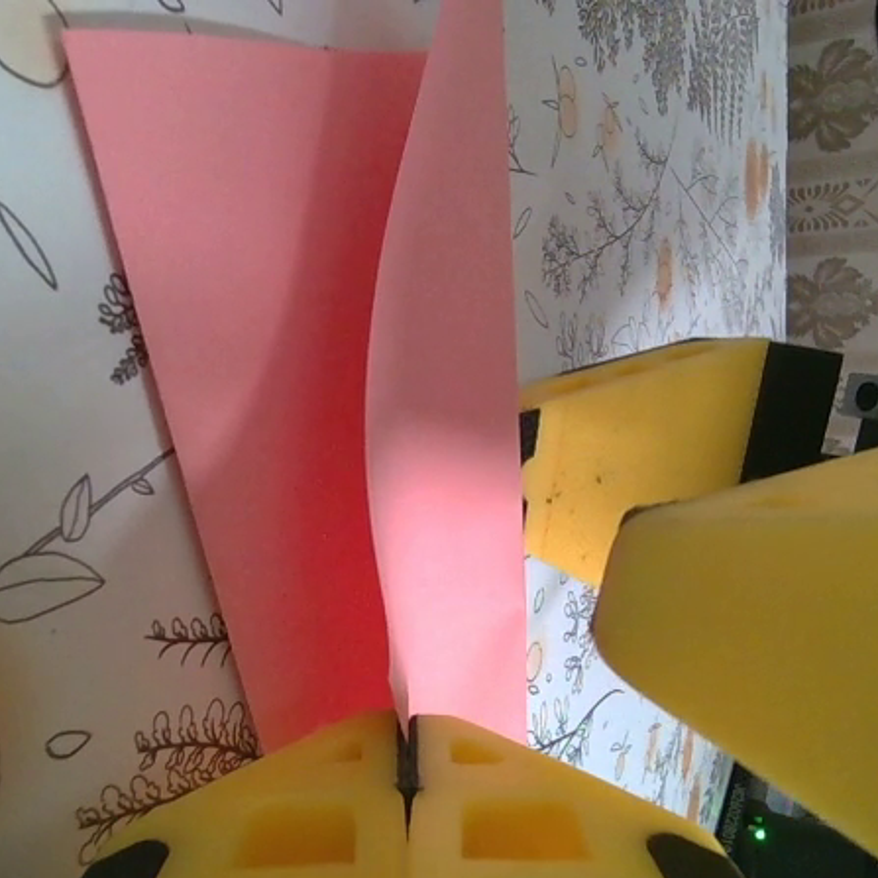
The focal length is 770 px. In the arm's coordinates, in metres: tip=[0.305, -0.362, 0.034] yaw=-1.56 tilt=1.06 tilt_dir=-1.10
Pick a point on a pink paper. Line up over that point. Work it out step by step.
Pink paper: at (248, 156)
Where the gripper would land: (306, 728)
Offset right in the picture ≈ -0.010 m
Offset up in the picture ≈ 0.072 m
Picture right, in the arm's axes = (cos(yaw), sin(yaw)) = (cos(-1.56), sin(-1.56)) = (0.011, -1.000)
Picture up, in the arm's axes = (-sin(yaw), cos(yaw)) = (1.000, 0.011)
Move = offset right · picture right + offset up · picture up = -0.010 · (0.011, -1.000) + 0.072 · (1.000, 0.011) = (0.072, 0.011) m
New position = tip + move = (0.305, -0.362) + (0.072, 0.011) = (0.377, -0.351) m
Distance to move = √(0.072² + 0.011²) = 0.073 m
Lined up before the move (within 0.02 m)? 0.073 ≥ 0.02, so no
